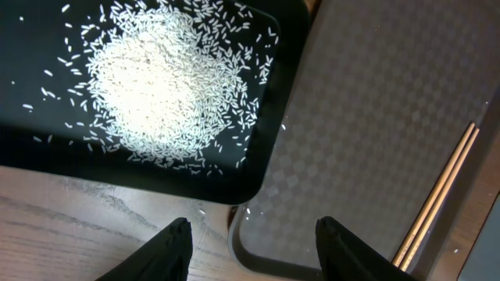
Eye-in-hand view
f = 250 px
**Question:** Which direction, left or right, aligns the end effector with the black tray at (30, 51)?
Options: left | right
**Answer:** left

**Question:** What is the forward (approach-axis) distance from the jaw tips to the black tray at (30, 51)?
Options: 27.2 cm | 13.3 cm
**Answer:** 13.3 cm

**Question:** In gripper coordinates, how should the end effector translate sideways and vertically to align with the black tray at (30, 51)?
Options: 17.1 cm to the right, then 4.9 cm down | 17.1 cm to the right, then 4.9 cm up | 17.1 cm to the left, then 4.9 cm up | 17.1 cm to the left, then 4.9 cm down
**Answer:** 17.1 cm to the left, then 4.9 cm up

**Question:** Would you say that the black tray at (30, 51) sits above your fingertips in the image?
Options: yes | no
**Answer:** yes

